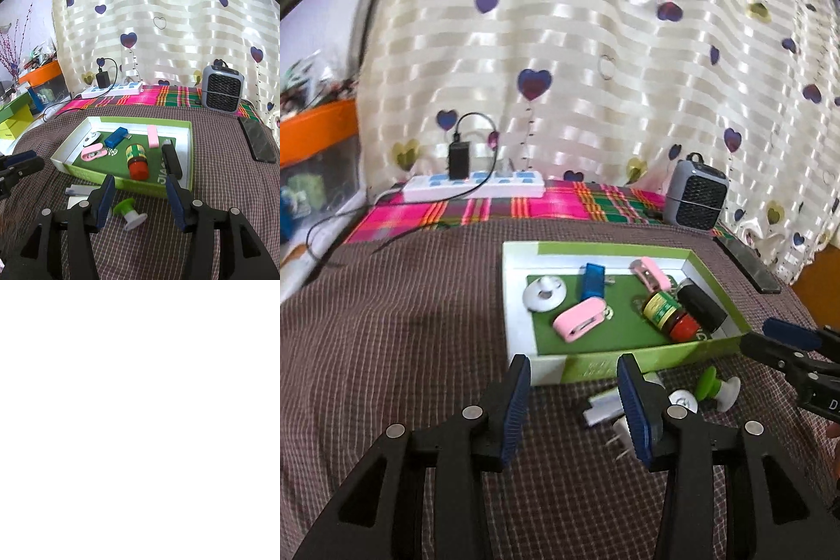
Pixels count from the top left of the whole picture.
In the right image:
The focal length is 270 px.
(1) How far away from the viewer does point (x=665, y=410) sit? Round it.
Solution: That's 3 in.
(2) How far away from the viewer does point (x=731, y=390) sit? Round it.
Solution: That's 7 in.
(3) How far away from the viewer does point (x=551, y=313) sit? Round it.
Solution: That's 10 in.
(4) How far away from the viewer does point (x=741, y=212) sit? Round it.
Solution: That's 25 in.
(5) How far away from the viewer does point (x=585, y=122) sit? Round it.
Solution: That's 18 in.
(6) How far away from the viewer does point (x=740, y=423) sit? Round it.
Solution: That's 7 in.
